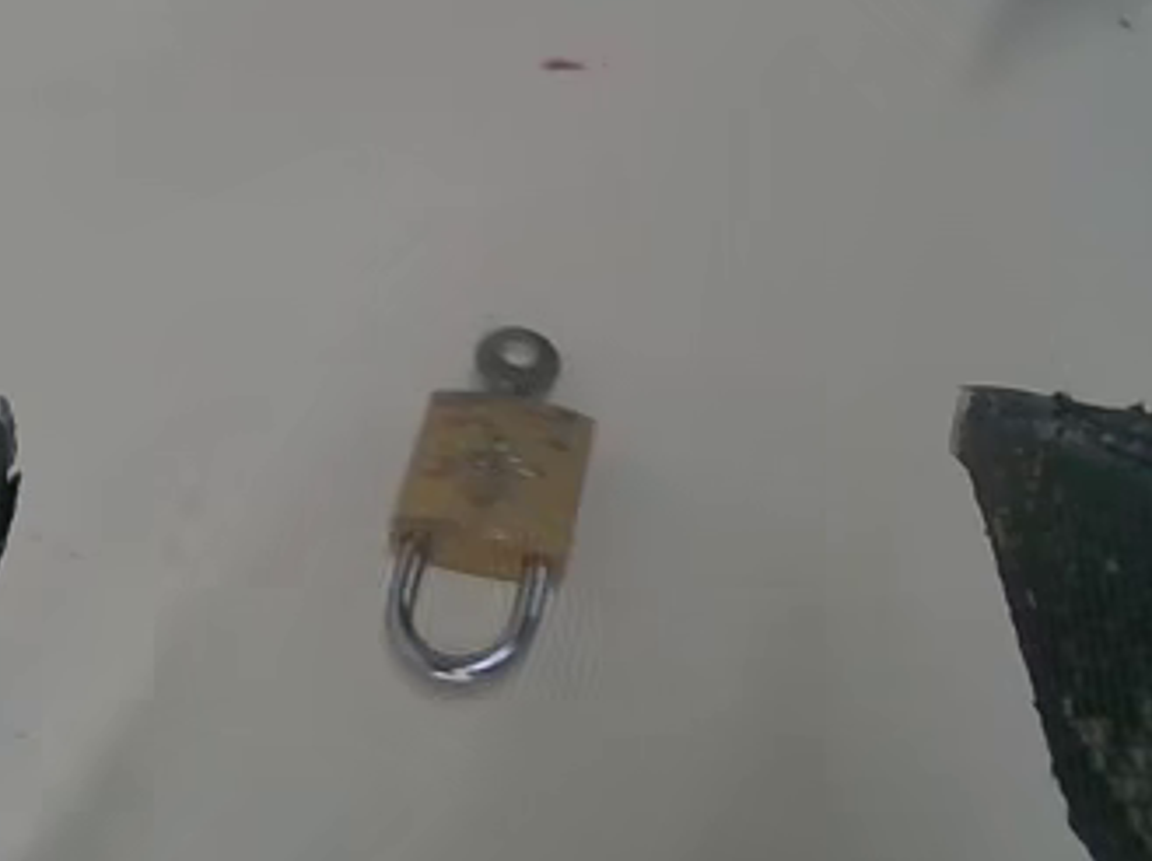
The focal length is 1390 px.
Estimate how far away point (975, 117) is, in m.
0.23
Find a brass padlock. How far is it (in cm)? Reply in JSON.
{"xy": [498, 467], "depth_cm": 19.3}
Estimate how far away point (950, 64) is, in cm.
24.3
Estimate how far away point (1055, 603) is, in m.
0.09
